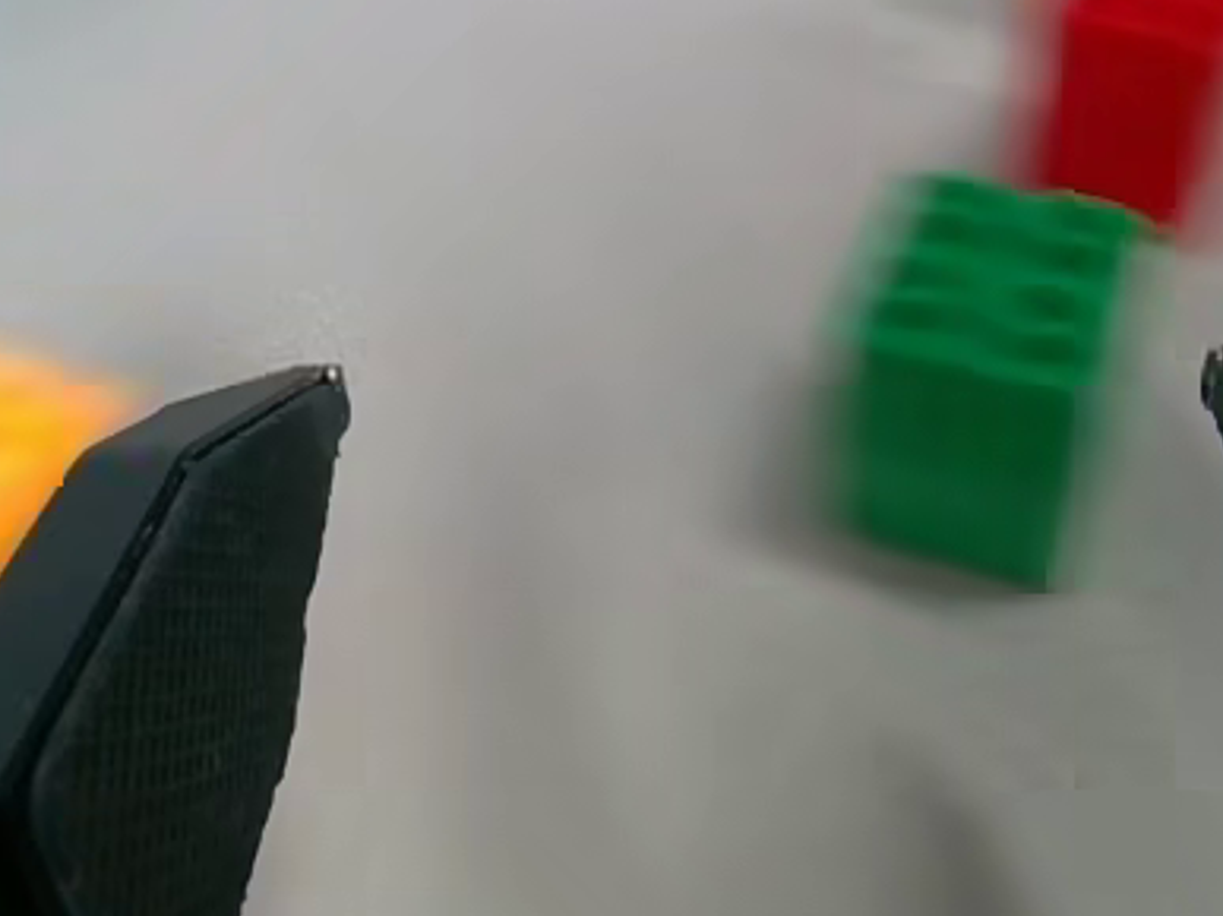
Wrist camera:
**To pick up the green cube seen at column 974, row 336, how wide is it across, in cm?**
2.8

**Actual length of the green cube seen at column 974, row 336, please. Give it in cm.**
4.7

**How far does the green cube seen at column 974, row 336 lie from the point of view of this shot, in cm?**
14.0

